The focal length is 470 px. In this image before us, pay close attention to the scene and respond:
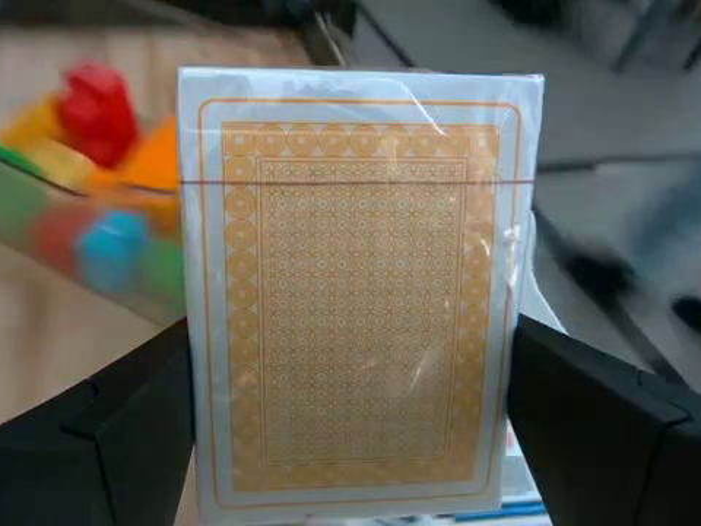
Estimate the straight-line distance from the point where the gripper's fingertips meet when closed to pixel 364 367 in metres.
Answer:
0.02

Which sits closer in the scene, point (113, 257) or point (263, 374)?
point (263, 374)

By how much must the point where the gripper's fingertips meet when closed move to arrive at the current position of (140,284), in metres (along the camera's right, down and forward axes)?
(-0.111, -0.007, 0.131)

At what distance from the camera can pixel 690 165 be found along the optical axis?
2.24 m

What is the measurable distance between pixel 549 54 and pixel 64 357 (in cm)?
304.3

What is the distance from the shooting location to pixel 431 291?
91mm

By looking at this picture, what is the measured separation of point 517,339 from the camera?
95 millimetres

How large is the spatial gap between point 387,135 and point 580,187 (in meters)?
2.10

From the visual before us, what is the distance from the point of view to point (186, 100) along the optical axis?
0.256 ft

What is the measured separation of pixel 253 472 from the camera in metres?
0.09

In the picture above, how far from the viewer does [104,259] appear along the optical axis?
22.9 centimetres

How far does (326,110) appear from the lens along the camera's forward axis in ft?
0.27

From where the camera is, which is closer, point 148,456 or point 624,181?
point 148,456

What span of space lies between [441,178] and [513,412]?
0.160 ft

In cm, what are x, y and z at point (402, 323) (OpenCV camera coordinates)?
(1.0, 1.1, 9.1)

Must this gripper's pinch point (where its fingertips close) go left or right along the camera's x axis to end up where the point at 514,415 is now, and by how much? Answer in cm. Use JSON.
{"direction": "right", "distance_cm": 3.1}

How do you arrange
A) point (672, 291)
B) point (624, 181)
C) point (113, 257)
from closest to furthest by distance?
point (113, 257), point (672, 291), point (624, 181)

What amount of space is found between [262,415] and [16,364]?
0.19m

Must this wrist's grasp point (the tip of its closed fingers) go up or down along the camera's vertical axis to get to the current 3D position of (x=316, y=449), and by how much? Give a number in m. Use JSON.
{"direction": "down", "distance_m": 0.019}

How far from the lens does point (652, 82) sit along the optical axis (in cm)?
273.7

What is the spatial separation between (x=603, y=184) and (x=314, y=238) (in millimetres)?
2204

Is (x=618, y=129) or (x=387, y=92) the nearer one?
(x=387, y=92)

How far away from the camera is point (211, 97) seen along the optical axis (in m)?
0.08

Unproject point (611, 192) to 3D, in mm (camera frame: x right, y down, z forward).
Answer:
(1041, -284, 1986)

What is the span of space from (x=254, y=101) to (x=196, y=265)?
3.0 cm

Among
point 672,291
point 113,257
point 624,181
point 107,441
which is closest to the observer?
point 107,441

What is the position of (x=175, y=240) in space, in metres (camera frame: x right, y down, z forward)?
(-0.092, -0.012, 0.246)
